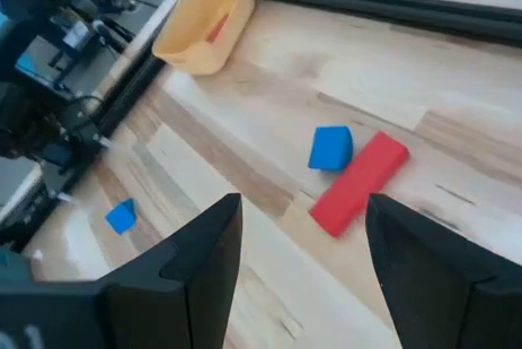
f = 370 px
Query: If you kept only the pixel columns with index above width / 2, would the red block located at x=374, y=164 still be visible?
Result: yes
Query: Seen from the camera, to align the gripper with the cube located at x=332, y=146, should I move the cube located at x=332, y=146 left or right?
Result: left
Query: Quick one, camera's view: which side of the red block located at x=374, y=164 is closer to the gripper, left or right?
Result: left
